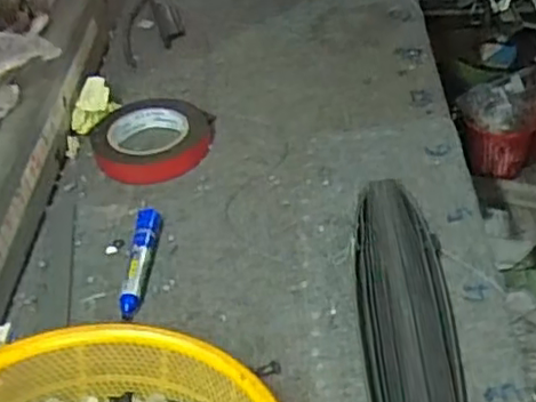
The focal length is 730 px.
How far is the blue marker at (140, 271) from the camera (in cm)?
64.3
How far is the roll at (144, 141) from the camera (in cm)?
76.8
